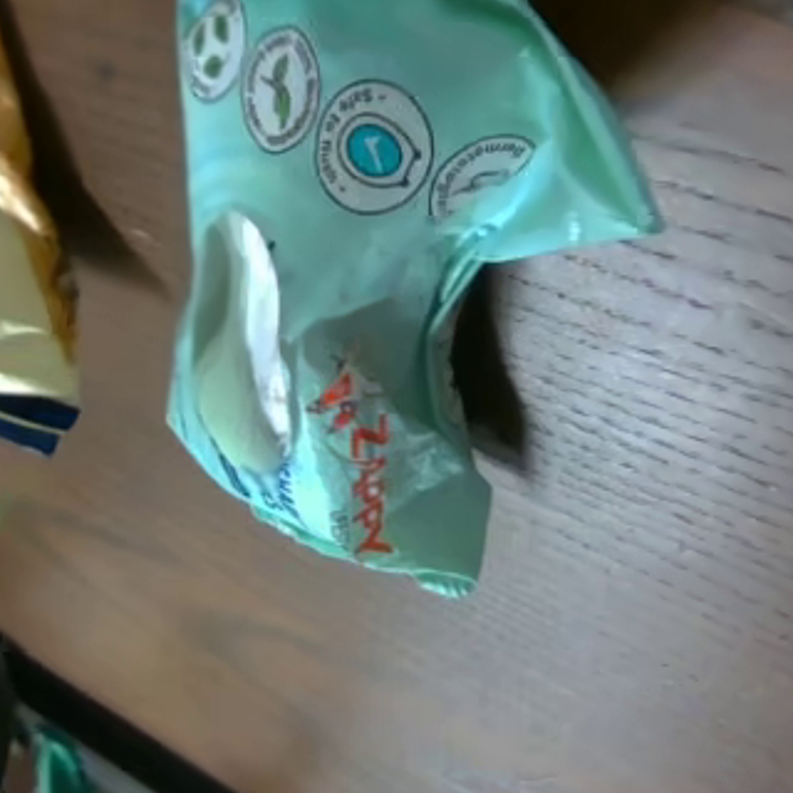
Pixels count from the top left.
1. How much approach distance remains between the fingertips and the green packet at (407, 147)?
0.020 m
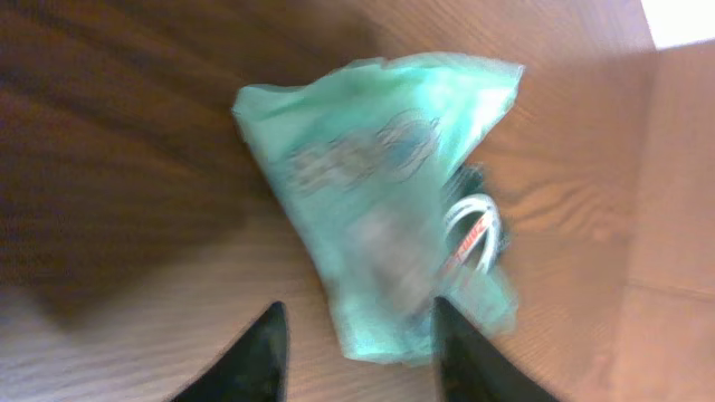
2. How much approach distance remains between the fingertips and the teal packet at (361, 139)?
0.052 m
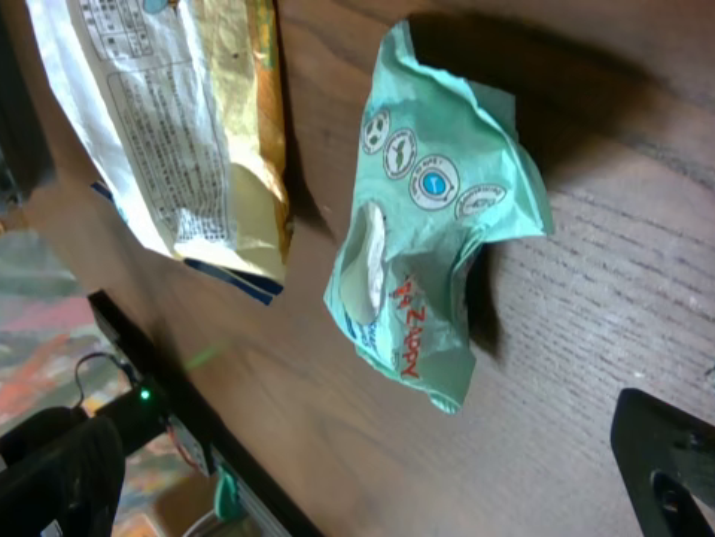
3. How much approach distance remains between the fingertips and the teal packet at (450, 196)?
0.049 m
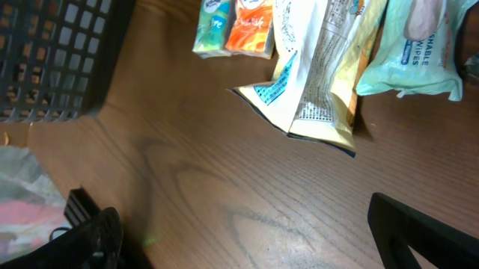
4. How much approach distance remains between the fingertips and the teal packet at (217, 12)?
0.256 m
